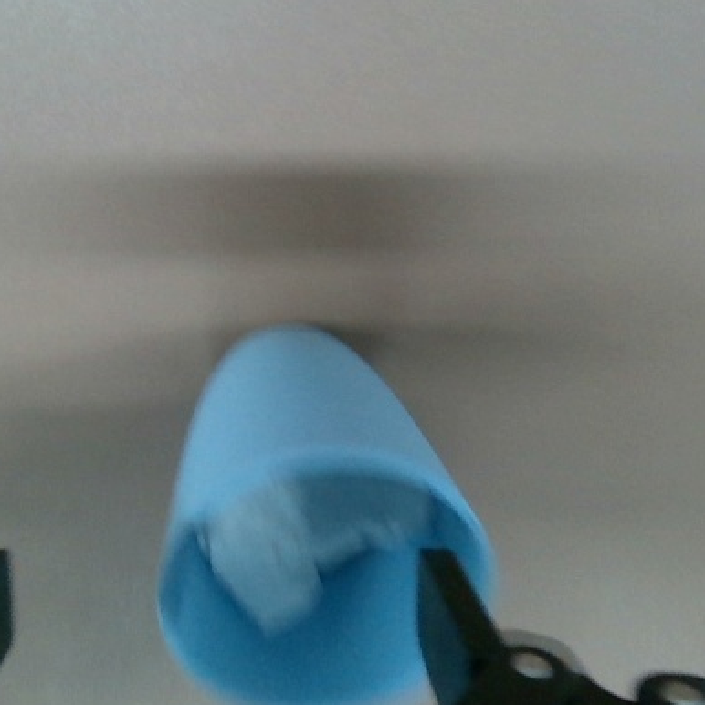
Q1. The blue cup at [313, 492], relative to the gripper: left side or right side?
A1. Right

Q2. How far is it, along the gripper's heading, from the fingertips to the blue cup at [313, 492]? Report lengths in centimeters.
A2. 2.9cm

